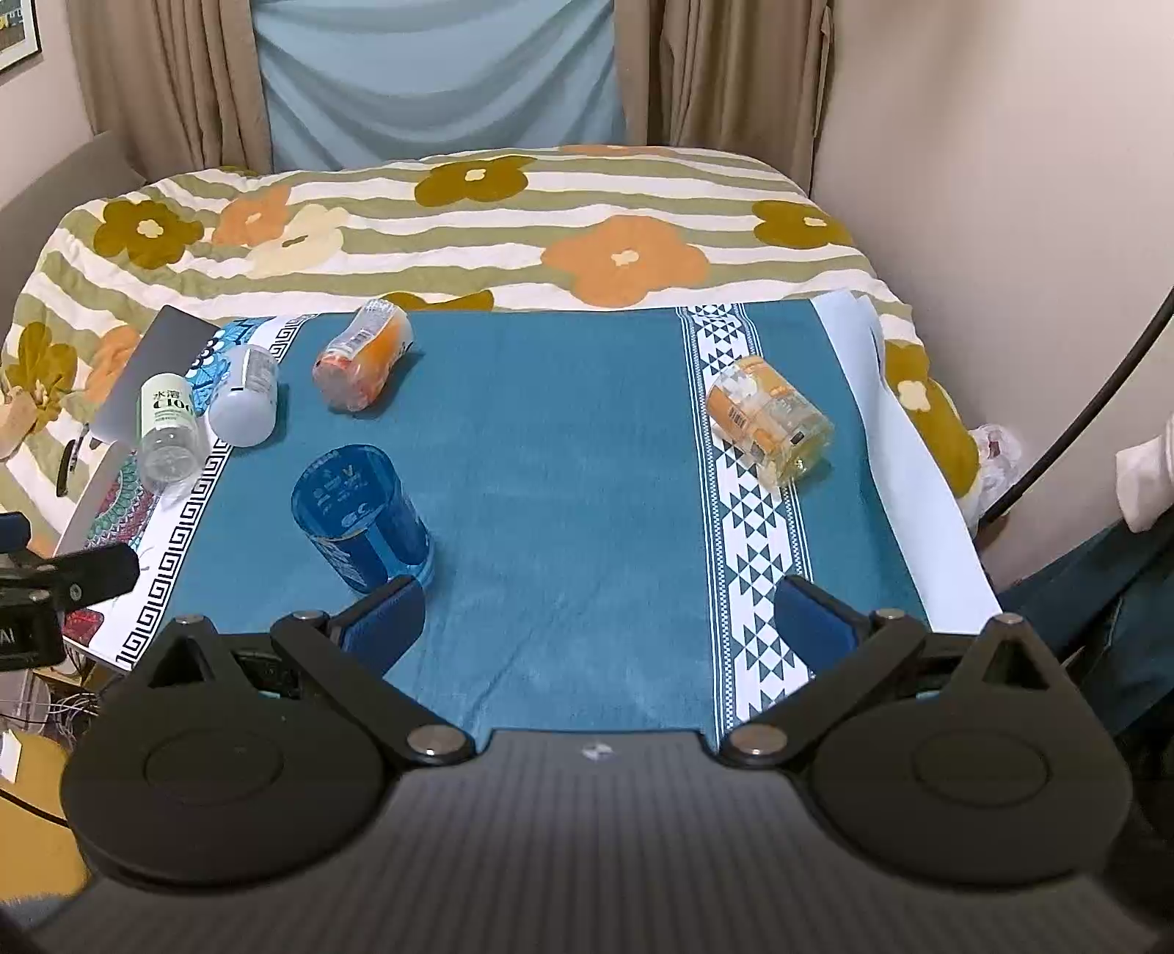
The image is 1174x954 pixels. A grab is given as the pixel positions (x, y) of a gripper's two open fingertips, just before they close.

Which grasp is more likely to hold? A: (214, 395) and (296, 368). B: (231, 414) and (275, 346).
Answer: A

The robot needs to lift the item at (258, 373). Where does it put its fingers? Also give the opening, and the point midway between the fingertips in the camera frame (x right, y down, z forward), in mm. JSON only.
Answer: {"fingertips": [[205, 429], [285, 396]], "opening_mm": 82, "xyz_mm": [-294, -32, 392]}

